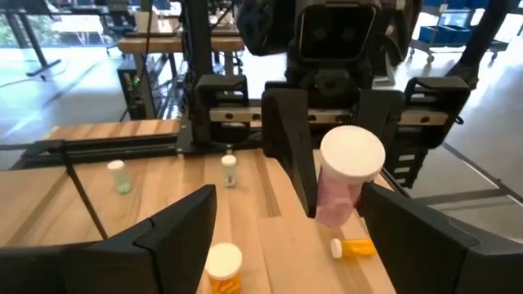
Quick one: fingertip distance to the pink medicine bottle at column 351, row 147?
Answer:
33 mm
